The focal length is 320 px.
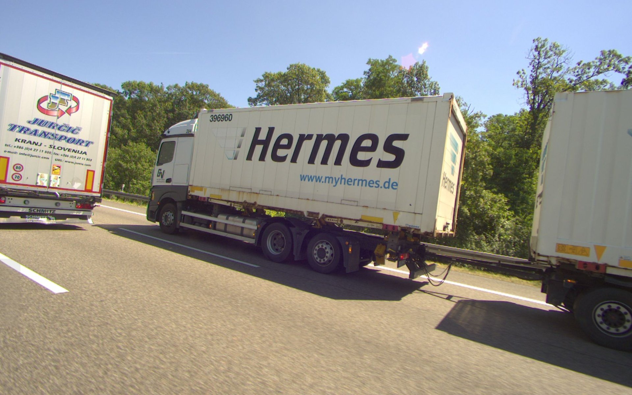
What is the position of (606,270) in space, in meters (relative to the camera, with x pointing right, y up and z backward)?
(4.38, -0.93, -4.93)

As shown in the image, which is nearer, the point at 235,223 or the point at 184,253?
the point at 184,253

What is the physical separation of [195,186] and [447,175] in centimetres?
726

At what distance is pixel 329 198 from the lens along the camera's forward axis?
747cm

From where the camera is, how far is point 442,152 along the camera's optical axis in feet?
20.2

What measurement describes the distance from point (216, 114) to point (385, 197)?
6.08 metres

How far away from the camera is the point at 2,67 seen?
22.1 feet

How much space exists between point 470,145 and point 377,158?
1809 mm

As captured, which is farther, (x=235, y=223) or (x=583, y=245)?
(x=235, y=223)

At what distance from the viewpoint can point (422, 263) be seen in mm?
7957

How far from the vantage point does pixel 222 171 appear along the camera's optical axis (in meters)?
9.37

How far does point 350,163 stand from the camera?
23.8 ft

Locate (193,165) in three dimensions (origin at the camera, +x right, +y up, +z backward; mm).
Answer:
(-3856, 1219, -10083)

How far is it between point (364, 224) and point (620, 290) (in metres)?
4.26

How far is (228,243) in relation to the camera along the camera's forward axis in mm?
10540

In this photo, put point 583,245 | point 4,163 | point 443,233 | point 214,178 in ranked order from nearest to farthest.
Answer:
point 583,245 < point 443,233 < point 4,163 < point 214,178

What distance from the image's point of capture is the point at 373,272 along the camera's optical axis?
6.98m

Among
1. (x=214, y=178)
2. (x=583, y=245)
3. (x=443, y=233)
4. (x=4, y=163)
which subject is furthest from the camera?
(x=214, y=178)

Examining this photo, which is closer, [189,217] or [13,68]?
[13,68]

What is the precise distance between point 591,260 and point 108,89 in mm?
10722

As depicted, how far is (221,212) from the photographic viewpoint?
33.3 feet

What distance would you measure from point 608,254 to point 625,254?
20cm

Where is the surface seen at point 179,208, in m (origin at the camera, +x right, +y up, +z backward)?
(-4.45, -0.05, -10.49)
